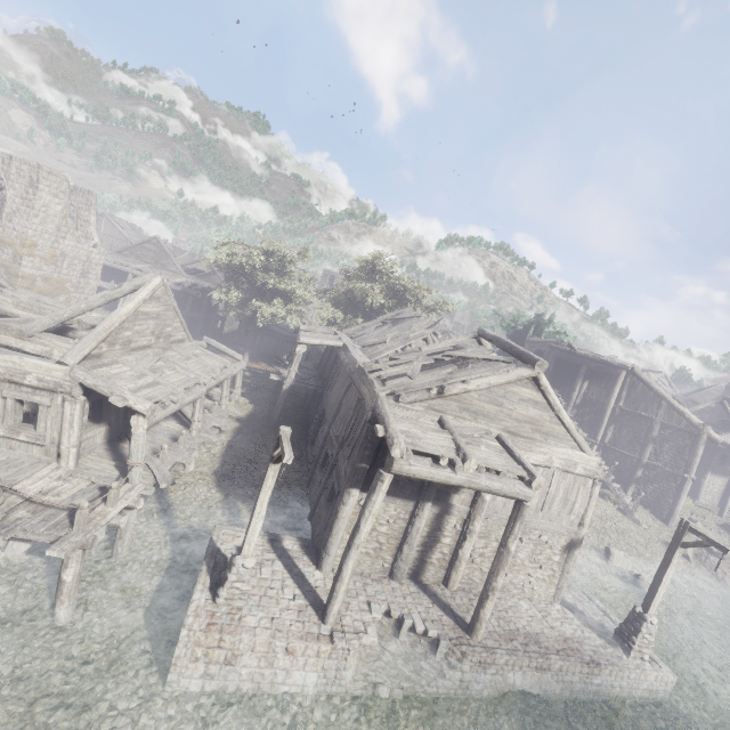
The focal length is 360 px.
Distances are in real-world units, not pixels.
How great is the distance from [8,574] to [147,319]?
8.84m

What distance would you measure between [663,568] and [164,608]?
53.1ft

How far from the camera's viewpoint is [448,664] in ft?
34.1

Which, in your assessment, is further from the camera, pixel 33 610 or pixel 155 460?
pixel 155 460

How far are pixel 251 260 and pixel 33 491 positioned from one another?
71.2 ft

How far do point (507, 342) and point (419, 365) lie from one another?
11.6ft

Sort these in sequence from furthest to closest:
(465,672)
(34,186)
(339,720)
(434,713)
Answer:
(34,186) > (465,672) > (434,713) > (339,720)

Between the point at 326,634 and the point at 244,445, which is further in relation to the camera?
the point at 244,445

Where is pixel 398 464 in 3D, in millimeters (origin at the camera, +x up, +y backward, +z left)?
(-2593, -9484, -874)

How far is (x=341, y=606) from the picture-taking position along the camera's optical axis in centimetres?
993

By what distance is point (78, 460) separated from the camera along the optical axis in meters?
11.4

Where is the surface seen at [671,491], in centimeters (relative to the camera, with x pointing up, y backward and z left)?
(-826, -2391, -2006)

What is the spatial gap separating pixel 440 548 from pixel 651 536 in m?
18.1

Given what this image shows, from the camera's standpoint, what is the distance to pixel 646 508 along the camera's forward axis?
80.9 feet

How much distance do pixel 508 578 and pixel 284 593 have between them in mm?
8525

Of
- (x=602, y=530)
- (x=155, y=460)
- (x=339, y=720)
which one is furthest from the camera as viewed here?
(x=602, y=530)

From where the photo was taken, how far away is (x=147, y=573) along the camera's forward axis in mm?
11227

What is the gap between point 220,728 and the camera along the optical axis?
8.10m

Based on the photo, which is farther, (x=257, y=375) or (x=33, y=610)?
(x=257, y=375)

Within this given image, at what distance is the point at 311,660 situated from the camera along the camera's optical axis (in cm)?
923

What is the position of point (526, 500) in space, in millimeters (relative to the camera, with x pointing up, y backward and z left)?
(-3932, -10617, -4695)

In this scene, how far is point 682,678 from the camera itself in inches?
527

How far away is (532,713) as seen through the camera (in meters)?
10.5
